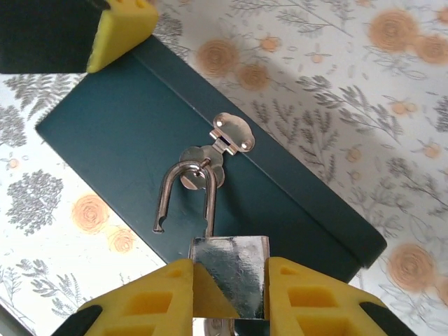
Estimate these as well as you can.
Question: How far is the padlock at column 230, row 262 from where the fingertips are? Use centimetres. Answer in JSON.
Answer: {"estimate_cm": 0.3}

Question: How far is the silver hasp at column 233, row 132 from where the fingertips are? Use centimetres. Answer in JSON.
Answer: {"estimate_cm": 6.0}

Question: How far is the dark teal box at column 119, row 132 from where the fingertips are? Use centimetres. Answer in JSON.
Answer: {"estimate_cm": 8.6}

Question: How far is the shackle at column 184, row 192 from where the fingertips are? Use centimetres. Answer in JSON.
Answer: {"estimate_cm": 4.6}

